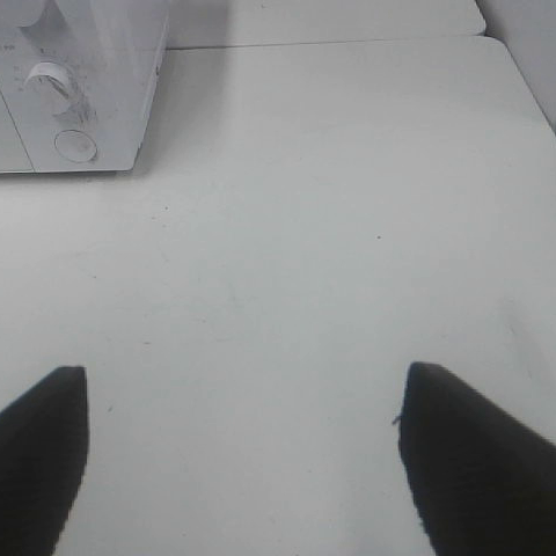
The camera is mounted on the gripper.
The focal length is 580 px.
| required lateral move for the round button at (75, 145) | Left. |
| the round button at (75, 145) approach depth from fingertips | 417 mm. |
